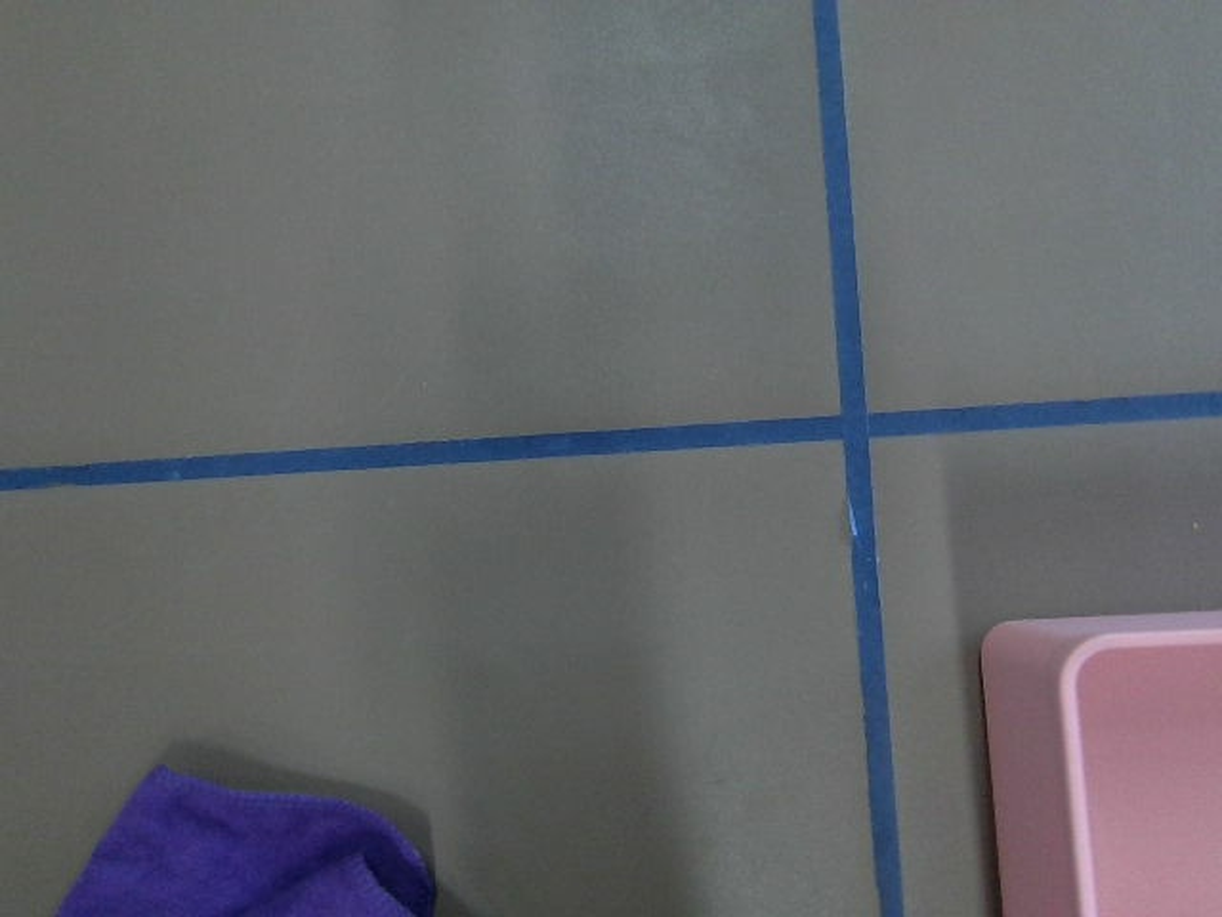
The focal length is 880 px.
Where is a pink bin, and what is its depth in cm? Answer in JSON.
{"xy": [1100, 705], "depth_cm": 34.1}
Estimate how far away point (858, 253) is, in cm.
36.3
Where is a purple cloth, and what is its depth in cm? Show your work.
Location: (193, 849)
Edges: (102, 841), (405, 841)
Span in the image = 405 - 102 = 303 px
Real span ≈ 13.0 cm
Depth = focal length × real span / span in the image = 880 × 13.0 / 303 = 37.8 cm
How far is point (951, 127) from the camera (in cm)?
36.2
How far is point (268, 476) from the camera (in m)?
0.382
